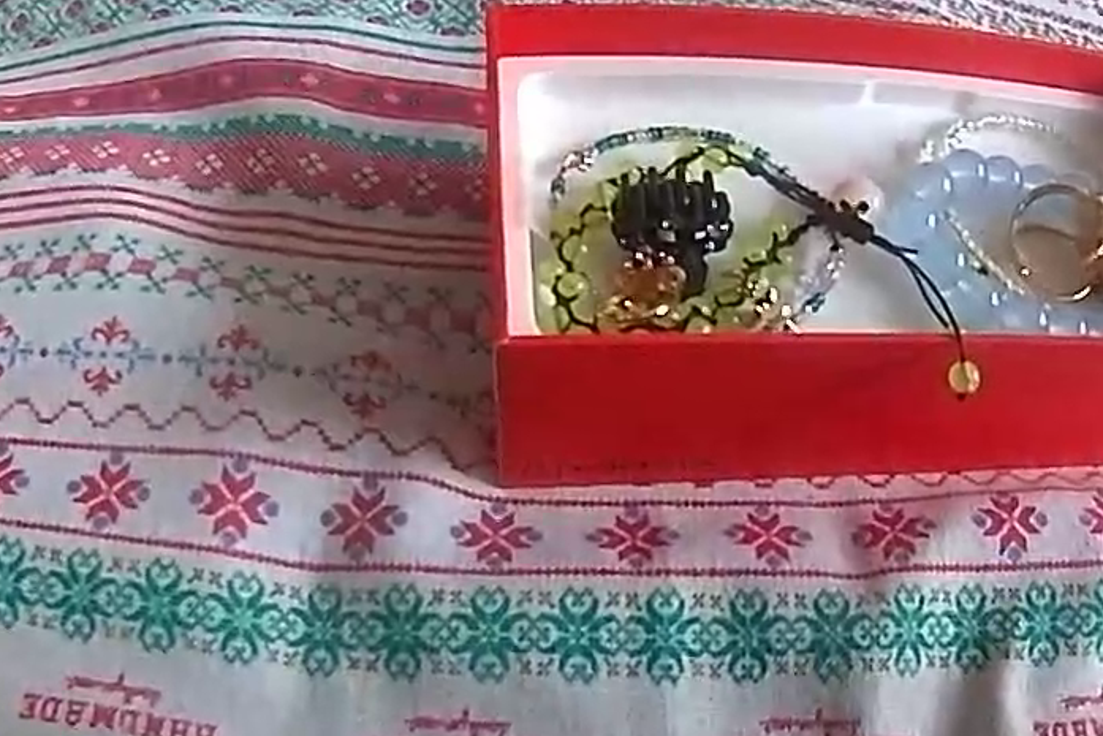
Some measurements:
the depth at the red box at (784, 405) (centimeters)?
Roughly 18.3 centimeters from the viewpoint.
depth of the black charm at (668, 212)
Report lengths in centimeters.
I'd say 18.2 centimeters.
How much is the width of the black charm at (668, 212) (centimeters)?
Probably around 2.3 centimeters.
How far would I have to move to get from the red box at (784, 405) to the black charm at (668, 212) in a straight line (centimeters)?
It's about 4.3 centimeters.
